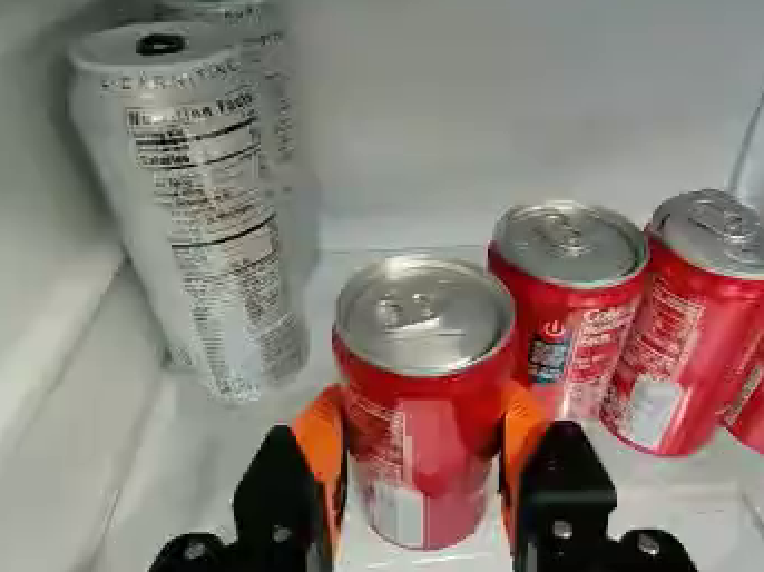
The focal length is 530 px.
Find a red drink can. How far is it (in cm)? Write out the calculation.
Pixel: (426, 326)
Edges: (344, 402), (504, 402)
Apparent size = 504 − 344 = 160 px
Real size ≈ 4.0 cm
Depth = focal length × real size ÷ apparent size = 530 × 4.0 ÷ 160 = 13.2 cm
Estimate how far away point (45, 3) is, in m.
0.183
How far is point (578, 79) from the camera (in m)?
0.323
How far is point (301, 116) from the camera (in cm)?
32.3
